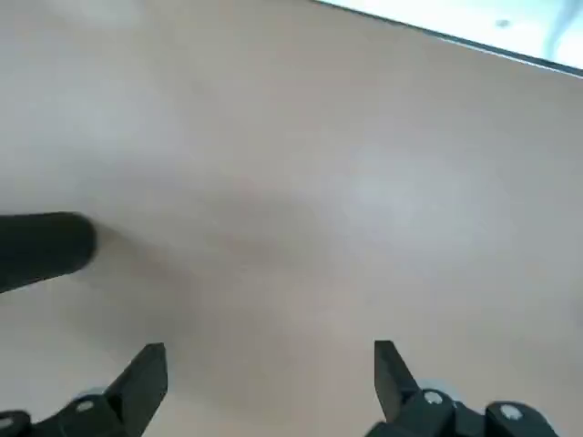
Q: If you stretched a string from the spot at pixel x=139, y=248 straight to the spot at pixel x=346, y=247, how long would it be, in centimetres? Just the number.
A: 30.9
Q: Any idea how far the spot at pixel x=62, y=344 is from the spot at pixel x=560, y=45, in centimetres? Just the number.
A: 84.2
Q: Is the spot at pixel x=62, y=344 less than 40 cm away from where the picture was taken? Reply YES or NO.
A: NO.
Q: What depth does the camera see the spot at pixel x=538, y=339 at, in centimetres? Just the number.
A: 50.5
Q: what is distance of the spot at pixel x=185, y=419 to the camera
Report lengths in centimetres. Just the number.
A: 54.1
